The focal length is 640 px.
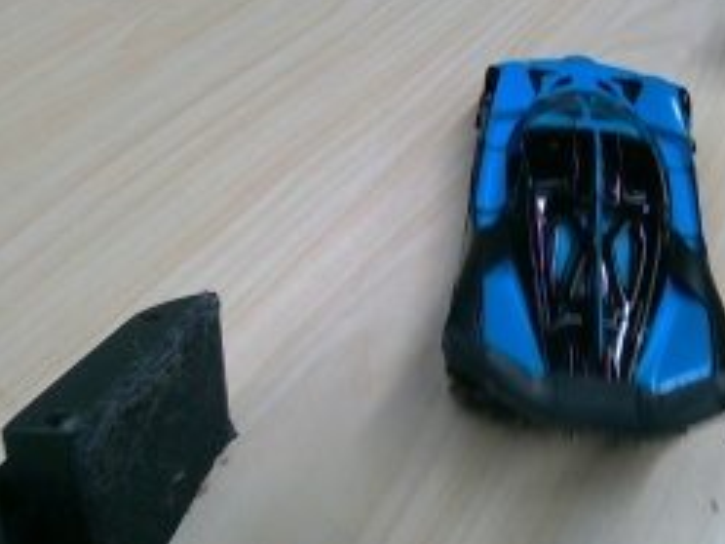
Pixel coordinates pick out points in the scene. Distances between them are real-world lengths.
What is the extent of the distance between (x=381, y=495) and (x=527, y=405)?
0.143 feet

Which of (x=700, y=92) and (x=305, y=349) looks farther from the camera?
(x=700, y=92)

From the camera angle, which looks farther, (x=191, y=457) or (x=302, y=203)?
(x=302, y=203)

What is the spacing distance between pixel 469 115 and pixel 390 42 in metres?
0.055

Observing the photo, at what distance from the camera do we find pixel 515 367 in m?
0.135

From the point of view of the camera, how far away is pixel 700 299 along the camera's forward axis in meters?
0.143

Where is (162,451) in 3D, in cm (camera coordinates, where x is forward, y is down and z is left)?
(8.0, 2.2, 2.4)

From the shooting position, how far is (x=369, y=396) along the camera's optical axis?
16.6cm

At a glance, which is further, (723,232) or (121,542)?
(723,232)

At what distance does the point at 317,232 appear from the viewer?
0.202 meters

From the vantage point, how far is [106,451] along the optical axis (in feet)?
0.228

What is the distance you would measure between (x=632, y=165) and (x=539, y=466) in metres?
0.083

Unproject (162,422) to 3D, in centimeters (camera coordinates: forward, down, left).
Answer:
(8.0, 1.9, 2.4)

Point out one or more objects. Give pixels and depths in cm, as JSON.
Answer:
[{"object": "bare table", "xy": [100, 153], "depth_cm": 23.2}]

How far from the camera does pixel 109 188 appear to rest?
0.221 m

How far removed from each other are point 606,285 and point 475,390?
0.146ft

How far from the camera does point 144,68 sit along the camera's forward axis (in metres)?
0.261

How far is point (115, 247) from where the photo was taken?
20.4 centimetres
